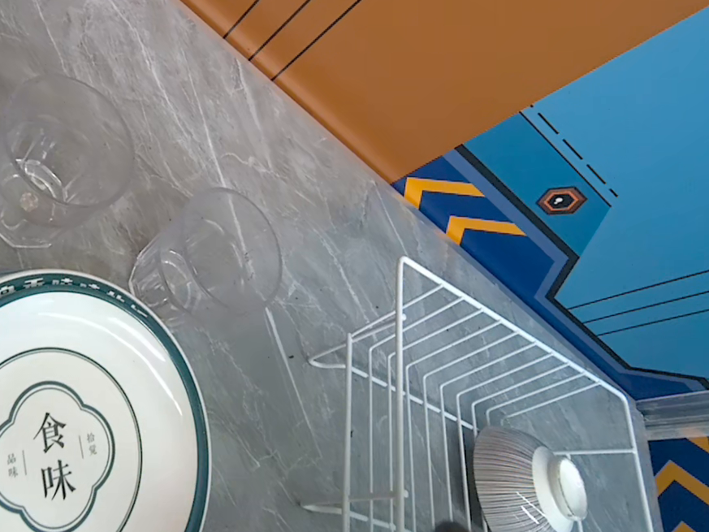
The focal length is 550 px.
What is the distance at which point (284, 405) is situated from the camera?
46.9cm

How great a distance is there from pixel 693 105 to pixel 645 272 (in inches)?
9.61

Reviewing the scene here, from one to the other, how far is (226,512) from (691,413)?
842 millimetres

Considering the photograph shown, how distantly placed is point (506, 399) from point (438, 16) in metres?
0.41

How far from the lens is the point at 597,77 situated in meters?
0.63

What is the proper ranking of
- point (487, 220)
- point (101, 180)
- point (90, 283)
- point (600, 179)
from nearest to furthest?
point (90, 283)
point (101, 180)
point (600, 179)
point (487, 220)

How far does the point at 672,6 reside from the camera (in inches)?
22.52

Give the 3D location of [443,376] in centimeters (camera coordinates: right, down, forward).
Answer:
(8.2, 10.9, 65.4)

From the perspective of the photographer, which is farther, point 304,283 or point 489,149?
point 489,149

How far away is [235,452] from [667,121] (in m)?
0.52

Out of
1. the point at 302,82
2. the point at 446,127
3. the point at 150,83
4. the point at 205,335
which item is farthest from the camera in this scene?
the point at 446,127

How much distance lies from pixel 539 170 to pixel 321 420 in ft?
1.28

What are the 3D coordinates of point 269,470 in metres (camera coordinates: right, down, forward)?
(-0.069, 0.150, 0.435)

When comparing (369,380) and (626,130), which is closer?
(369,380)

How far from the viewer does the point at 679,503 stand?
3.297 feet

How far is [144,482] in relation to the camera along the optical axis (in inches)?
12.66

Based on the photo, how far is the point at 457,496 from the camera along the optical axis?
0.61m

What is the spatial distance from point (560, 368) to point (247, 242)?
522mm

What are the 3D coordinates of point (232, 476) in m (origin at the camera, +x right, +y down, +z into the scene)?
(-0.092, 0.147, 0.407)

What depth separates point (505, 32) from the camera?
1.935 ft

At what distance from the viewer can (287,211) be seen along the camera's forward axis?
1.804ft

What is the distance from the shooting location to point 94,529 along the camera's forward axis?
0.950 feet

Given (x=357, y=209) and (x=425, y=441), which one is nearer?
(x=425, y=441)
